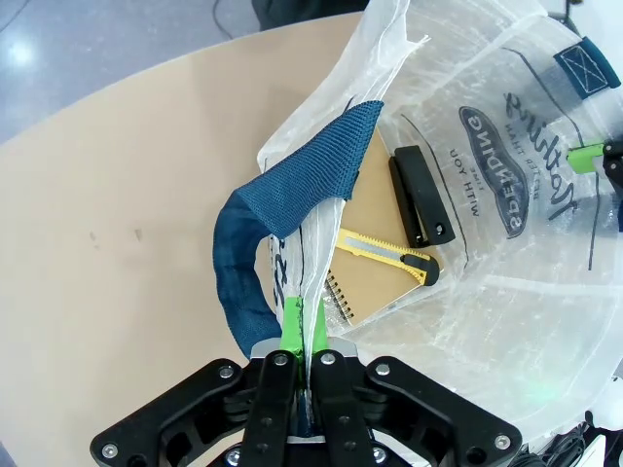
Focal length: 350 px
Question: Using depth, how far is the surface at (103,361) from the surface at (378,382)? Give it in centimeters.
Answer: 38.5 cm

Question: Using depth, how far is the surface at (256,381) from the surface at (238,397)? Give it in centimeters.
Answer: 0.8 cm

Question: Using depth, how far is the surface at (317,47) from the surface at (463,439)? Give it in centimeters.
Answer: 45.4 cm

